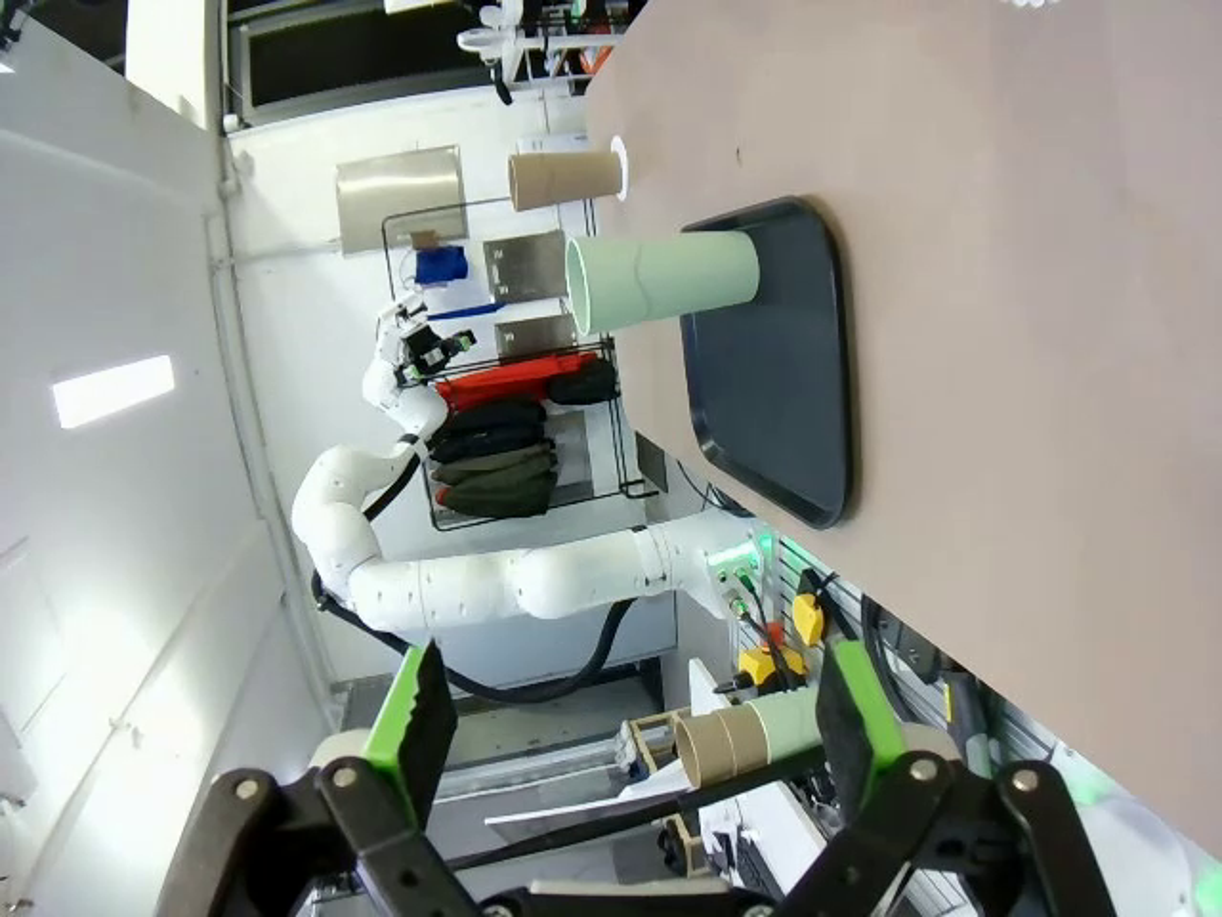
how wide the mint cup at 625,281 is?
~6.5 cm
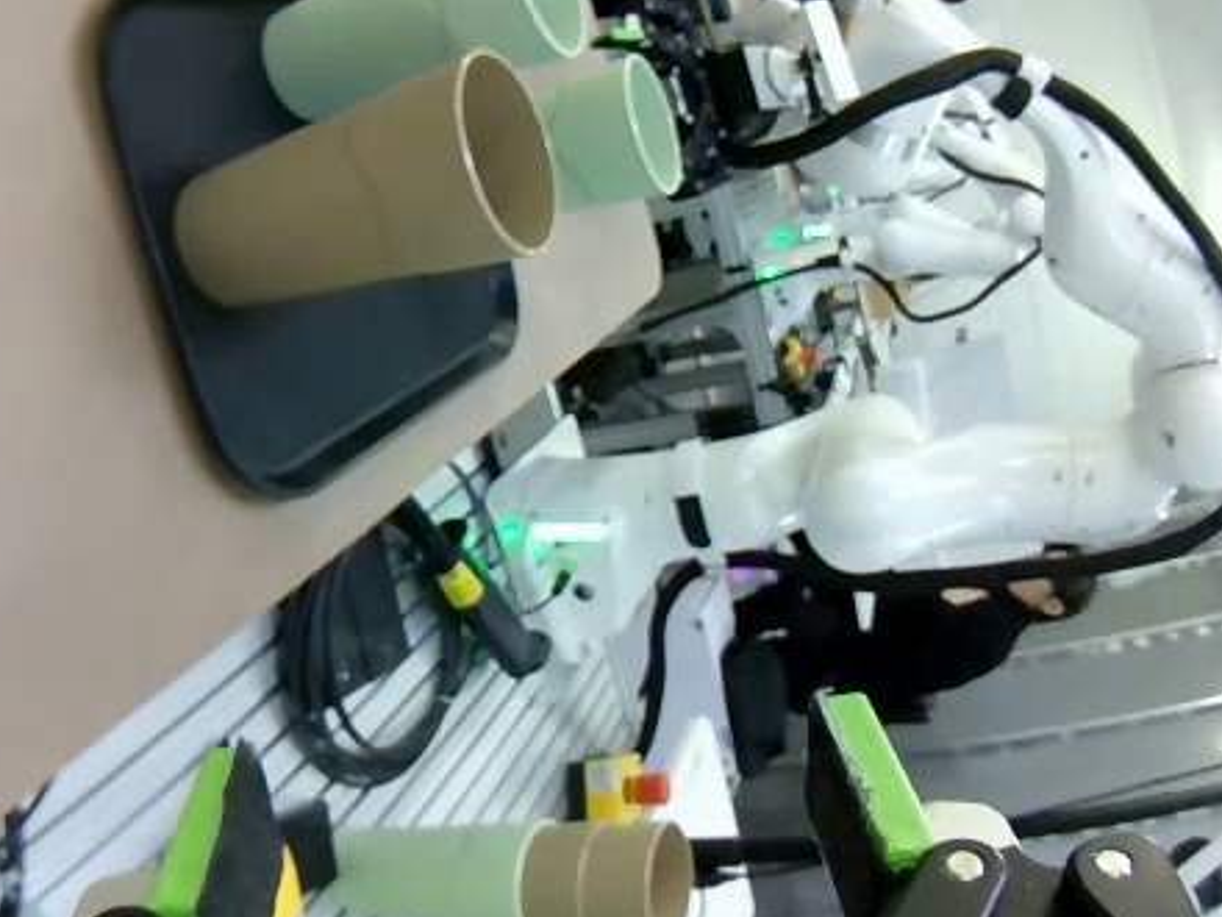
how wide the tan cup at 429,179 is?
~7.1 cm
